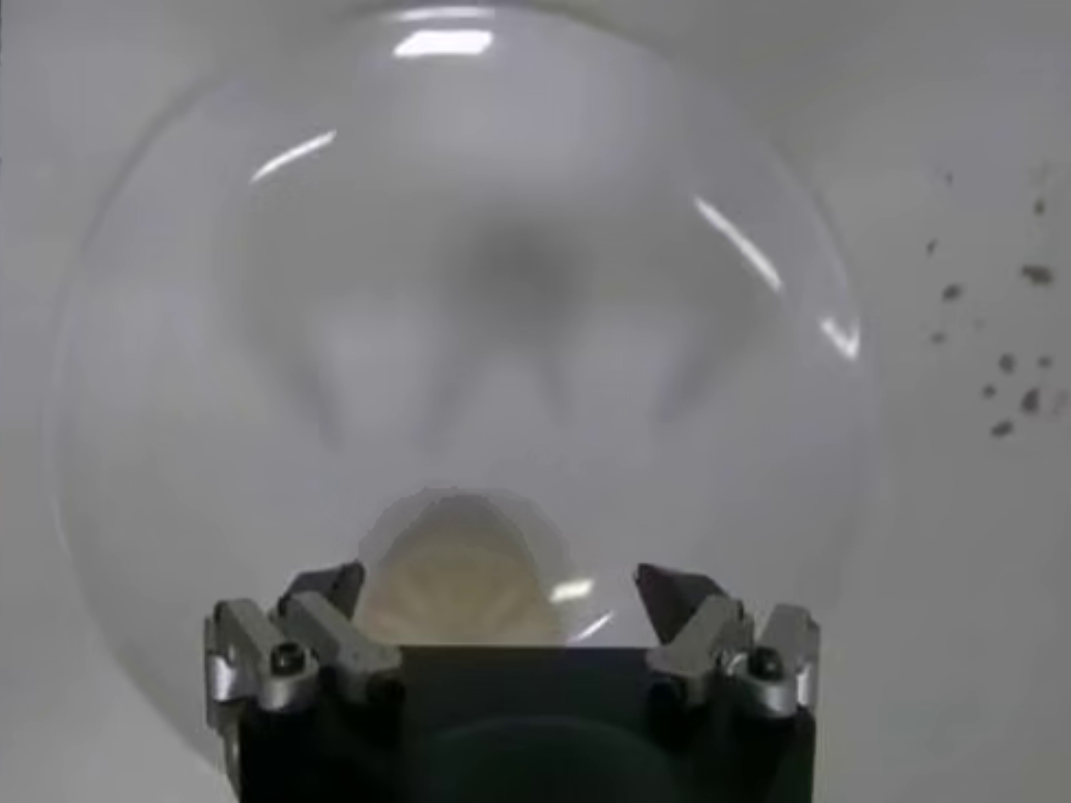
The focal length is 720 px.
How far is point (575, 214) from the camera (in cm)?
29.9
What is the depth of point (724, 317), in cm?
30.2
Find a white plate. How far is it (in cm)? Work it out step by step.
Location: (495, 293)
Opposite edges: (47, 448), (834, 253)
Size in the image = sqrt((834 - 47)**2 + (448 - 253)**2) = 811 px
Real size ~ 31.9 cm
Distance from the camera = focal length * real size / size in the image = 720 * 31.9 / 811 = 28.3 cm
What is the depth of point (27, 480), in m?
0.290
